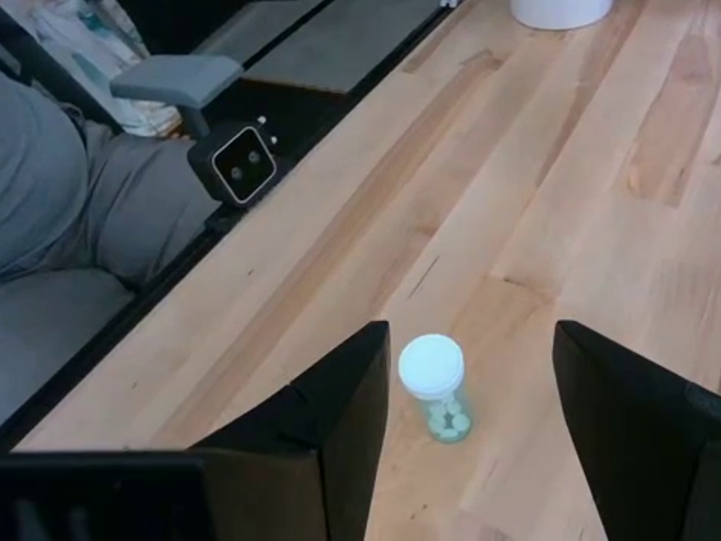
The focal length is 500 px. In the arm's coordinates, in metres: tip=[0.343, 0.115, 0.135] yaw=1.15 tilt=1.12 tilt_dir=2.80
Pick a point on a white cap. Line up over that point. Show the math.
White cap: at (433, 384)
Going straight down, the gripper lands at: (510, 533)
Error right in the image ~ -0.023 m
Error up in the image ~ 0.038 m
Image right, in the arm's axes = (cos(yaw), sin(yaw)) = (cos(1.15), sin(1.15)) = (0.408, 0.913)
Image up, in the arm's axes = (-sin(yaw), cos(yaw)) = (-0.913, 0.408)
Move = error right * image right + error up * image up = -0.023 * (0.408, 0.913) + 0.038 * (-0.913, 0.408) = (-0.044, -0.005) m
Goal = tip + move = (0.343, 0.115) + (-0.044, -0.005) = (0.299, 0.110) m
Distance to move = sqrt((-0.044)**2 + (-0.005)**2) = 0.044 m
Already lined up (within 0.02 m)? 0.044 >= 0.02, so no
